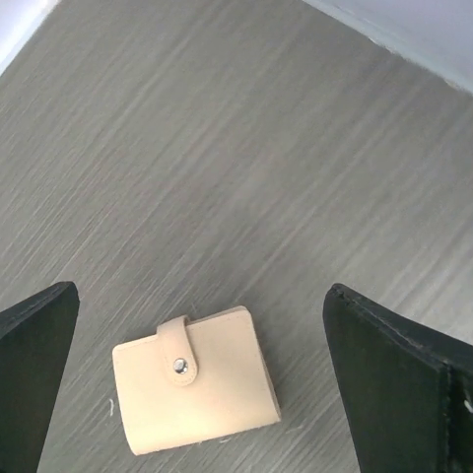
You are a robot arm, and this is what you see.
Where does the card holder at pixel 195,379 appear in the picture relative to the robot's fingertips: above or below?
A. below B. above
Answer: A. below
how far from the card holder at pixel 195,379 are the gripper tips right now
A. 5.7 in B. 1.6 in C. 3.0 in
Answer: A. 5.7 in
